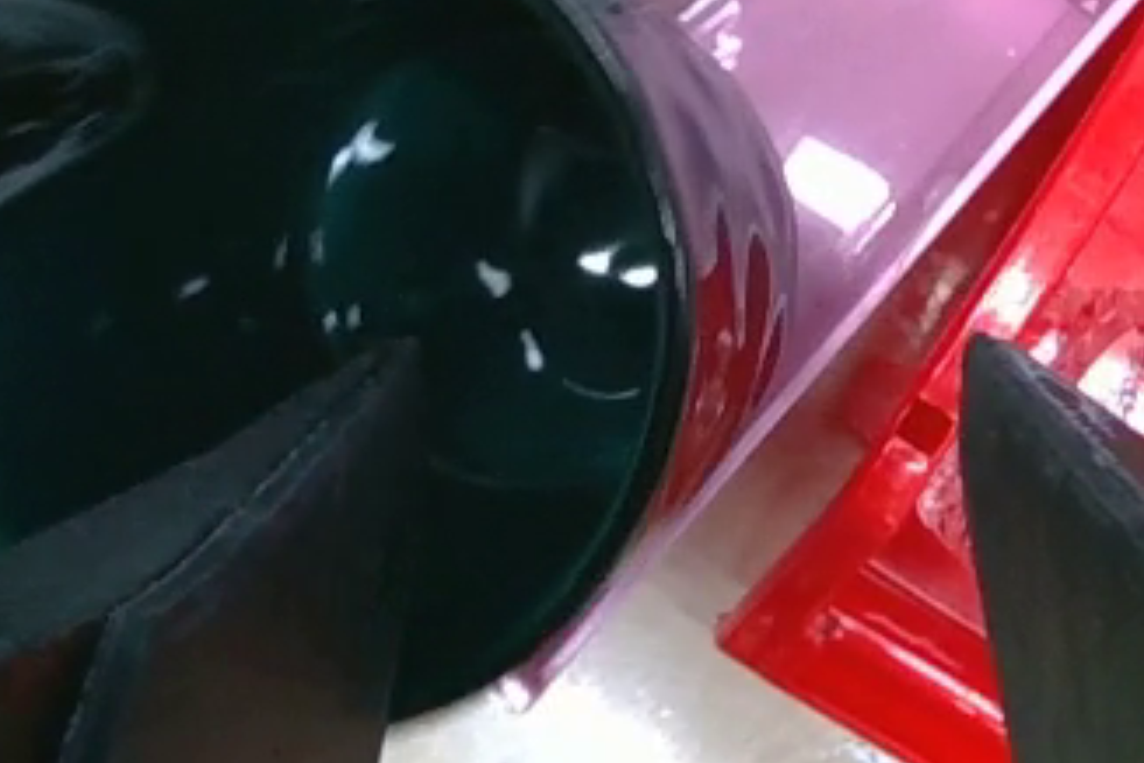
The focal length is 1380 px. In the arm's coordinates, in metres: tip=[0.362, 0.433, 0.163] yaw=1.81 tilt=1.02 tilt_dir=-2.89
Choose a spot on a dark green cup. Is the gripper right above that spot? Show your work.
Dark green cup: at (414, 131)
Where the gripper would land: (690, 368)
Offset right in the picture ≈ -0.039 m
Offset up in the picture ≈ 0.033 m
Picture right, in the arm's axes = (cos(yaw), sin(yaw)) = (cos(1.81), sin(1.81)) = (-0.237, 0.972)
Picture up, in the arm's axes = (-sin(yaw), cos(yaw)) = (-0.972, -0.237)
Move = offset right * picture right + offset up * picture up = -0.039 * (-0.237, 0.972) + 0.033 * (-0.972, -0.237) = (-0.023, -0.046) m
Goal = tip + move = (0.362, 0.433) + (-0.023, -0.046) = (0.339, 0.387) m
Distance to move = sqrt((-0.023)^2 + (-0.046)^2) = 0.051 m
Lined up (within 0.02 m)? 0.051 >= 0.02, so no
